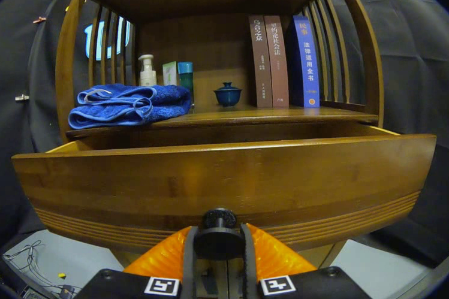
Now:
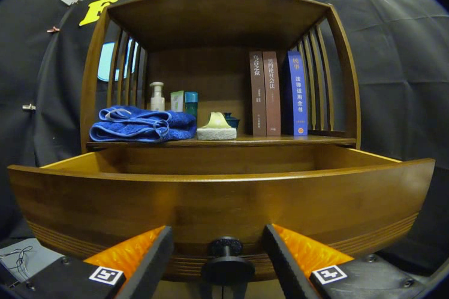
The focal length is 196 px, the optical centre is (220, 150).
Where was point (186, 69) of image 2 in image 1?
[179, 40]
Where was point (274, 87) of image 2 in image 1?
[280, 54]
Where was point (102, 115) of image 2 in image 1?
[81, 98]
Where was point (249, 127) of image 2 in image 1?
[252, 97]
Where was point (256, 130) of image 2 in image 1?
[261, 101]
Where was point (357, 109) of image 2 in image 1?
[379, 81]
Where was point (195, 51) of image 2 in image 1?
[188, 19]
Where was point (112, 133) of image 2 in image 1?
[91, 119]
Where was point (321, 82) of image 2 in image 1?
[333, 49]
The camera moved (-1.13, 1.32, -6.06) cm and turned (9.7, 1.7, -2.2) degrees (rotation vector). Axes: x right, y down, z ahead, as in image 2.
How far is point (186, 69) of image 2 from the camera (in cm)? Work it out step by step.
In image 1: (179, 40)
Lens distortion: too large to triangulate
Depth ~ 63.3 cm
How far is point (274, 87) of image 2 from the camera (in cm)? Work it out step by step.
In image 1: (280, 54)
Lens distortion: too large to triangulate
Depth ~ 48.5 cm
